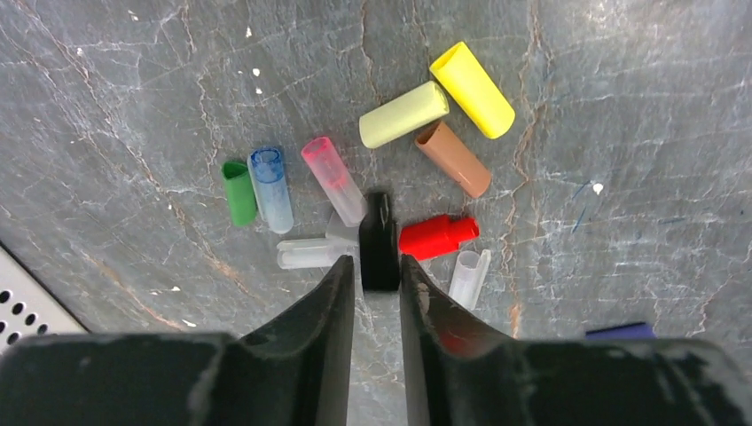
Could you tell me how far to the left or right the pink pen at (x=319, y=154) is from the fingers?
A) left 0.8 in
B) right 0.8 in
A

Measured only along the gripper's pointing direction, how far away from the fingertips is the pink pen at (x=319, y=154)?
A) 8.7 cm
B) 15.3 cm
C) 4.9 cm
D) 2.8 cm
D

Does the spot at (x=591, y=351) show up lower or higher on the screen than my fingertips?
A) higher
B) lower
B

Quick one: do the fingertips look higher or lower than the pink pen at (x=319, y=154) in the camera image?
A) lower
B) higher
A

